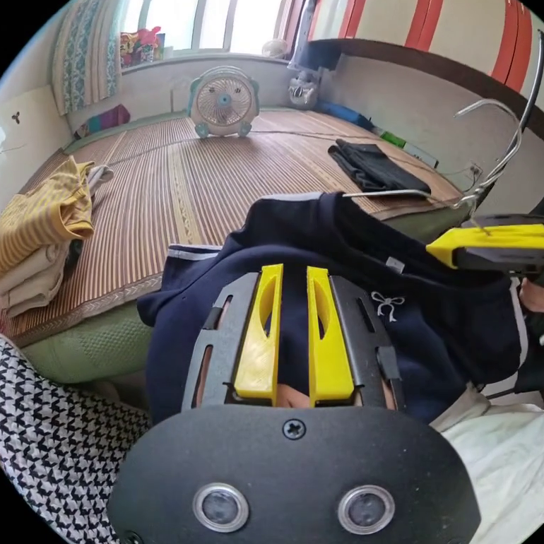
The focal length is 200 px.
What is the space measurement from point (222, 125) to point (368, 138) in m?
1.16

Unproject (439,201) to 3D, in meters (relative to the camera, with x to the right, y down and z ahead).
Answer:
(0.860, -0.383, 0.766)

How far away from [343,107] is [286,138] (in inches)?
56.42

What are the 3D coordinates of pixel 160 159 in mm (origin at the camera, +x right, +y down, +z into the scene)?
(-495, -480, 714)

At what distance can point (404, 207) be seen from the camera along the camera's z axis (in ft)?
2.14

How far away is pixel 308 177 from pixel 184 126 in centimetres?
106.8

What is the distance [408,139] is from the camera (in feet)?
4.46

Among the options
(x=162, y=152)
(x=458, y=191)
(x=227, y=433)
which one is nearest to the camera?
(x=227, y=433)

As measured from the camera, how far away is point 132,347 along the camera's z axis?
34.3 cm

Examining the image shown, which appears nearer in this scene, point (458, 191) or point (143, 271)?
point (143, 271)

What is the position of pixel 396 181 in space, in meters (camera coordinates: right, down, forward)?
(0.499, -0.377, 0.662)

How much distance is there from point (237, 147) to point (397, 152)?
1.19 meters

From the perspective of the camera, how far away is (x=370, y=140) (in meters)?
1.26

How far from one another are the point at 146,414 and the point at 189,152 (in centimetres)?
108.0

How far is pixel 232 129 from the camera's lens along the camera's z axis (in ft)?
2.94

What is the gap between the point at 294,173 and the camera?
0.70 metres

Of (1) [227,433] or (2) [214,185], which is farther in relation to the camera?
(2) [214,185]

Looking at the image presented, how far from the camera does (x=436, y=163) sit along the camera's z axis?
1.21 m

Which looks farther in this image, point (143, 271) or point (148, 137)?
point (148, 137)

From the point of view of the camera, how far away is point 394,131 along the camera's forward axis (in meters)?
1.43

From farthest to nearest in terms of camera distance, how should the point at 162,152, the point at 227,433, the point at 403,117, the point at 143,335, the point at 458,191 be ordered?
the point at 403,117, the point at 458,191, the point at 162,152, the point at 143,335, the point at 227,433

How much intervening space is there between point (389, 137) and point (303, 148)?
1357mm

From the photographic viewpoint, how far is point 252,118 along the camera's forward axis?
891 mm
